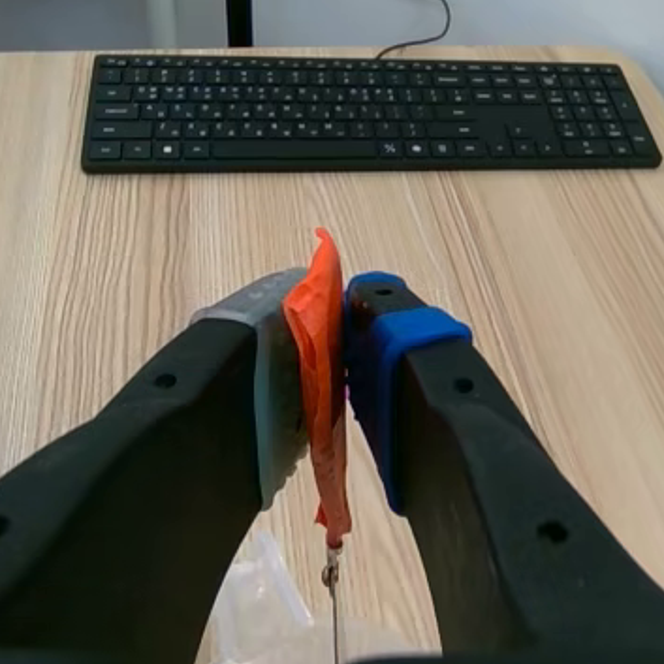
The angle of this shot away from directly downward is 36°.
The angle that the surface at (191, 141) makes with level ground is 4°.
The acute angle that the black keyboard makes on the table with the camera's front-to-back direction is 81°.
